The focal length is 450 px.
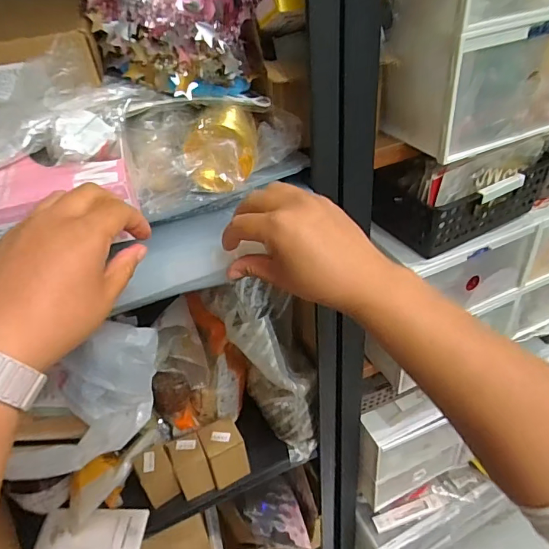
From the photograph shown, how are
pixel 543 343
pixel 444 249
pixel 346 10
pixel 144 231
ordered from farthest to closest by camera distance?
pixel 543 343 → pixel 444 249 → pixel 346 10 → pixel 144 231

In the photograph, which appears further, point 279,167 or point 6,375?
point 279,167

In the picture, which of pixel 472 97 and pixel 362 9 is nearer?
pixel 362 9

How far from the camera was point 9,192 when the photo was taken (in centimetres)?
34.9

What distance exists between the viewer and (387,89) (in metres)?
0.521

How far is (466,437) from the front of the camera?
11.94 inches

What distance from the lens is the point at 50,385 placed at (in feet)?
2.075

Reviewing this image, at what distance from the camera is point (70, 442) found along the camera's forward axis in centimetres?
63.9

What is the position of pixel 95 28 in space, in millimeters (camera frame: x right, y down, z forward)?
(-164, -225, 405)

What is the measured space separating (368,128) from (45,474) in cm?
60.5

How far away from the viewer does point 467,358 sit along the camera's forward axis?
0.919 feet

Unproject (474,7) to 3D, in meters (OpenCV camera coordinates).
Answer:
(0.178, -0.238, 0.398)

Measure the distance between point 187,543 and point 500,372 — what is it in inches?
30.90

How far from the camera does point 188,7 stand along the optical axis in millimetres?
402

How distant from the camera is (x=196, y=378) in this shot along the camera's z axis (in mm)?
674

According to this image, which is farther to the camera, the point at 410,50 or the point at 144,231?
the point at 410,50

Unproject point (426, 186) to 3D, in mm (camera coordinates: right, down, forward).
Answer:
(181, -105, 534)

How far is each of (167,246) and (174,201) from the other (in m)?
0.064

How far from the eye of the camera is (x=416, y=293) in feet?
0.987

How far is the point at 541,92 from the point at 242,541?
87.0 centimetres

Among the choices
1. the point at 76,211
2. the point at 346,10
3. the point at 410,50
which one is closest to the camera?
the point at 76,211

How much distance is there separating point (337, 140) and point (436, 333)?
243 mm

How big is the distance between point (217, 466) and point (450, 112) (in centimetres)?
59.3
